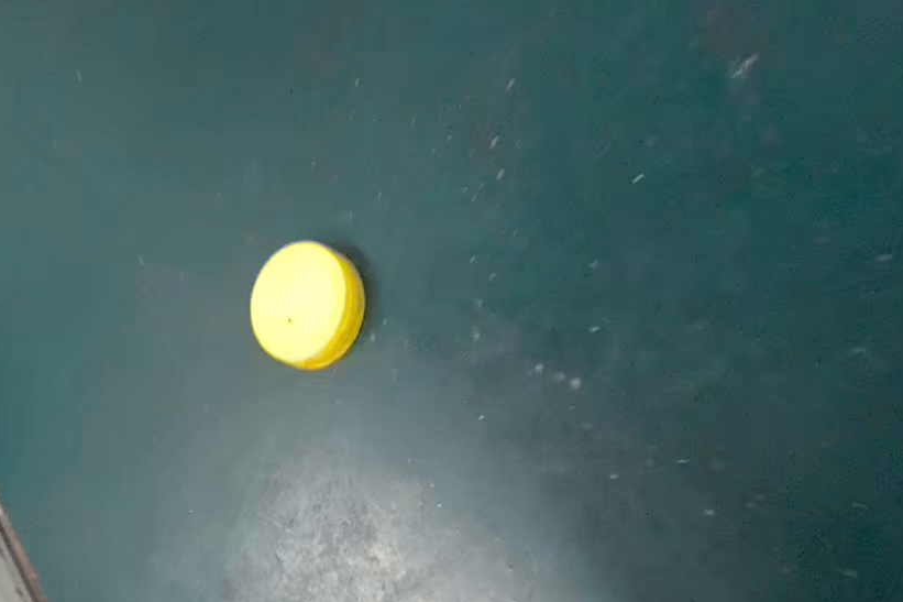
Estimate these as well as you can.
depth of the yellow lid
~21.8 centimeters
Quick check: width of the yellow lid?
~3.5 centimeters
